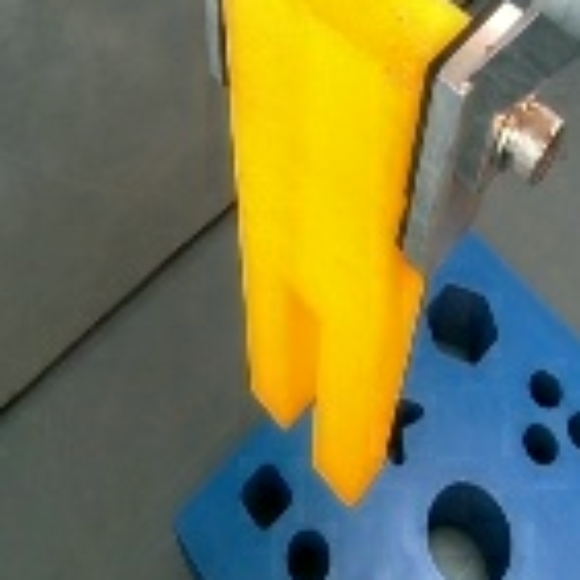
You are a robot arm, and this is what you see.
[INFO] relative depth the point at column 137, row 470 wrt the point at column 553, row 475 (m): 0.056
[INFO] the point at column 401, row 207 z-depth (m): 0.133
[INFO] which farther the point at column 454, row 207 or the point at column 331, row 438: point at column 331, row 438
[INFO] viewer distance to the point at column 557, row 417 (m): 0.357
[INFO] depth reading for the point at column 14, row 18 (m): 0.399
